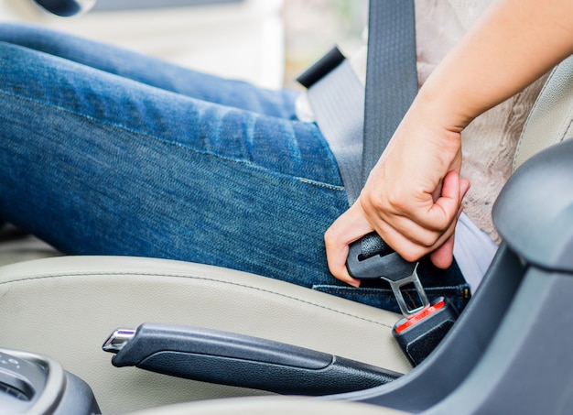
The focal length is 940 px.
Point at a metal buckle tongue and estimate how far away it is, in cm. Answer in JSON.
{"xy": [388, 273], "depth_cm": 70.0}
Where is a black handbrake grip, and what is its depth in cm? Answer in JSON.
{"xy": [241, 361], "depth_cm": 63.2}
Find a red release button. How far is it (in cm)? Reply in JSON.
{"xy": [420, 316], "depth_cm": 68.6}
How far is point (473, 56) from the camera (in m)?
0.616
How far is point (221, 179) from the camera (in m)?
0.723
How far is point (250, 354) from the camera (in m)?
0.632
